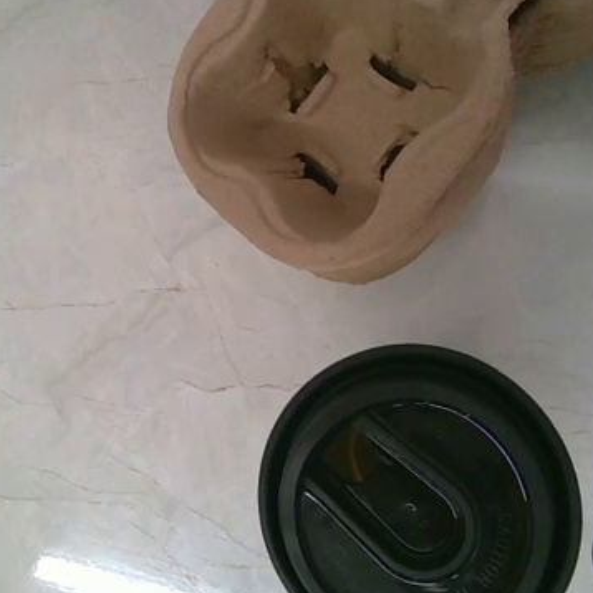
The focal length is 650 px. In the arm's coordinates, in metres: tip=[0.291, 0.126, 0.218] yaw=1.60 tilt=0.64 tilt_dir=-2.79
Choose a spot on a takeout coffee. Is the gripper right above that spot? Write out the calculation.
Takeout coffee: at (419, 501)
Spot straight below the gripper: (349, 456)
Gap right in the image ≈ 0.019 m
Gap up in the image ≈ -0.012 m
Image right, in the arm's axes = (cos(yaw), sin(yaw)) = (cos(1.60), sin(1.60)) = (-0.029, 1.000)
Image up, in the arm's axes = (-sin(yaw), cos(yaw)) = (-1.000, -0.029)
Move = gap right × image right + gap up × image up = 0.019 × (-0.029, 1.000) + (-0.012) × (-1.000, -0.029) = (0.011, 0.019) m
New position = tip + move = (0.291, 0.126) + (0.011, 0.019) = (0.302, 0.145) m
Length of the move = √(0.011² + 0.019²) = 0.022 m
Lined up (within 0.02 m)? 0.022 ≥ 0.02, so no
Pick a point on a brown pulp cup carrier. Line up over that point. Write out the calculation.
Brown pulp cup carrier: at (356, 100)
Spot straight below the gripper: (349, 456)
Gap right in the image ≈ 0.000 m
Gap up in the image ≈ 0.127 m
Image right, in the arm's axes = (cos(yaw), sin(yaw)) = (cos(1.60), sin(1.60)) = (-0.029, 1.000)
Image up, in the arm's axes = (-sin(yaw), cos(yaw)) = (-1.000, -0.029)
Move = gap right × image right + gap up × image up = 0.000 × (-0.029, 1.000) + 0.127 × (-1.000, -0.029) = (-0.127, -0.004) m
New position = tip + move = (0.291, 0.126) + (-0.127, -0.004) = (0.164, 0.122) m
Length of the move = √((-0.127)² + (-0.004)²) = 0.127 m
Already lined up (within 0.02 m)? 0.127 ≥ 0.02, so no
